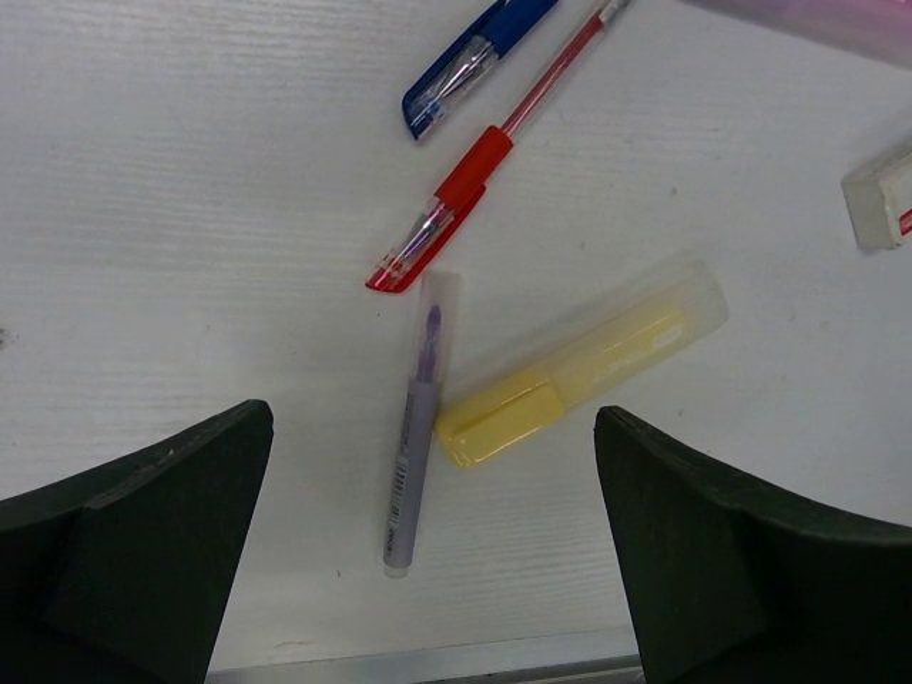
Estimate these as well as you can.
Suppose a pointer is wrongly resting on the white eraser instead of the red pen @ (453, 200). To fix it, should it slide right or left in the picture?

left

Suppose you trimmed away the right half of the picture. Would most of the white eraser remain?

no

Treating the image as a 2D array with row 0 at the bottom, is the white eraser in a lower-numbered row than the blue pen @ (476, 49)?

yes

